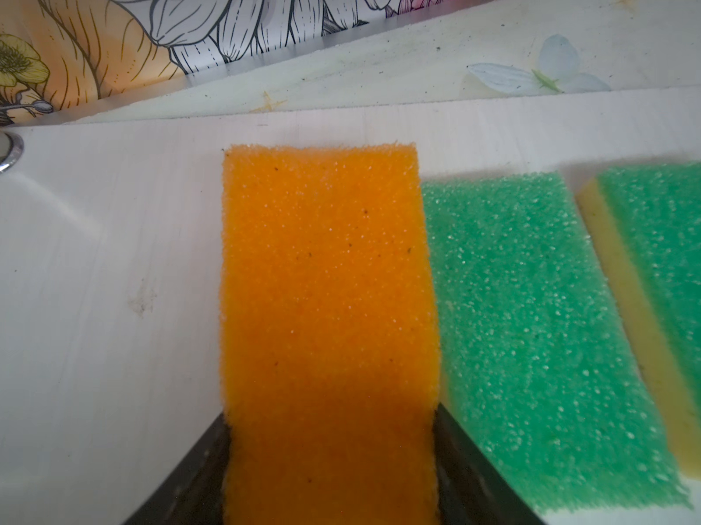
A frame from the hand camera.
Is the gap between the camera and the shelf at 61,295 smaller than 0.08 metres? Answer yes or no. no
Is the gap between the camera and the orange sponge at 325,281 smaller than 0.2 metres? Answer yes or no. yes
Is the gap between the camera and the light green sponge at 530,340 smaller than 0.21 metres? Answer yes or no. yes
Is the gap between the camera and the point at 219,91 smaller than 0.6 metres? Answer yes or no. yes
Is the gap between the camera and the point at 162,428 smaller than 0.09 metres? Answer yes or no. no
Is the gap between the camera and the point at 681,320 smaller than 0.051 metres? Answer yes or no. no
